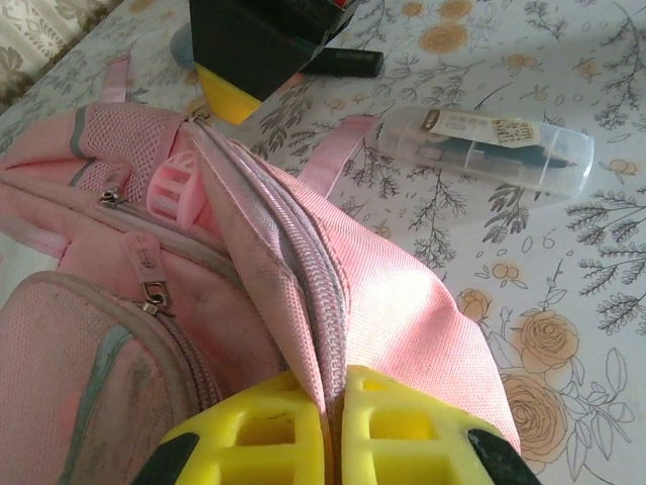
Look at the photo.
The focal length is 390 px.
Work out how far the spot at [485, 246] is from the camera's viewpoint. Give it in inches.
9.1 inches.
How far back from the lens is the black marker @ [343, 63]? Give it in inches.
12.9 inches.
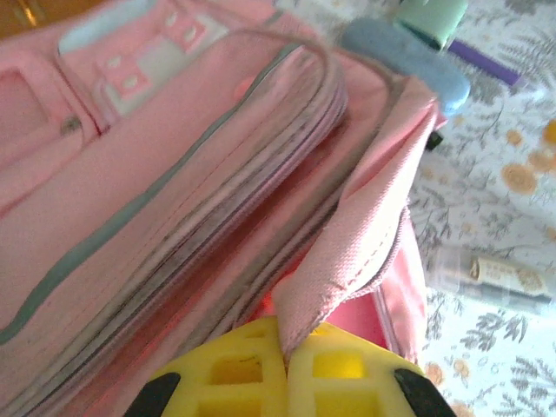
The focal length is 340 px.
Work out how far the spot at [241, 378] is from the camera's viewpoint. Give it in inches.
2.8 inches.
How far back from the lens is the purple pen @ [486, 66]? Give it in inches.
16.7 inches.
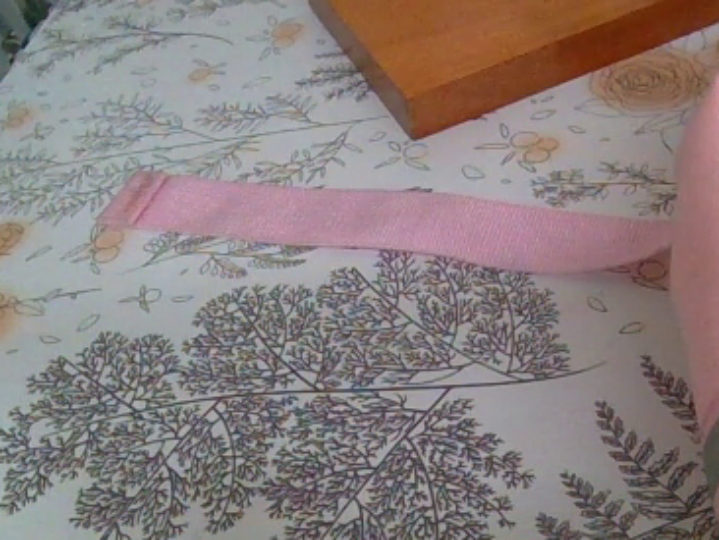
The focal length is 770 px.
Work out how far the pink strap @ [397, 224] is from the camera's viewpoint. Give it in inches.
9.4 inches.
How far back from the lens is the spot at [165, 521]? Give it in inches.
7.3 inches.
